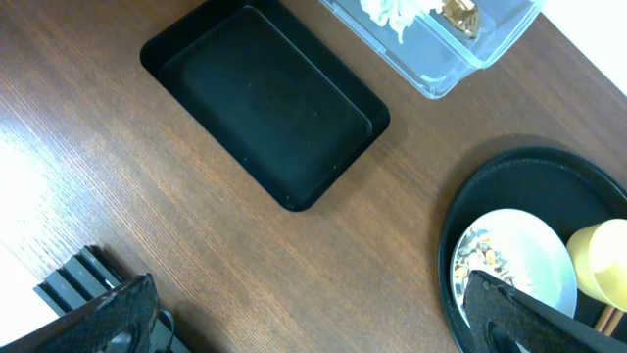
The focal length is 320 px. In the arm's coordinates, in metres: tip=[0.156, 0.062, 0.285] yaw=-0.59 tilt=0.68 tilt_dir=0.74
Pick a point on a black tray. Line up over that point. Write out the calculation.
Black tray: pixel (270, 92)
Where the gripper would land: (265, 254)
Error right in the picture ≈ -0.002 m
Error up in the picture ≈ 0.208 m
Picture right, in the arm's axes = (cos(yaw), sin(yaw)) = (cos(-0.59), sin(-0.59)) = (0.831, -0.556)
Picture up, in the arm's axes = (-sin(yaw), cos(yaw)) = (0.556, 0.831)
Move = error right * picture right + error up * picture up = -0.002 * (0.831, -0.556) + 0.208 * (0.556, 0.831) = (0.114, 0.174) m
Target = tip + move = (0.156, 0.062) + (0.114, 0.174) = (0.270, 0.236) m
Distance to move = sqrt(0.114^2 + 0.174^2) = 0.208 m
Lined up before the move (within 0.02 m)? 0.208 >= 0.02, so no
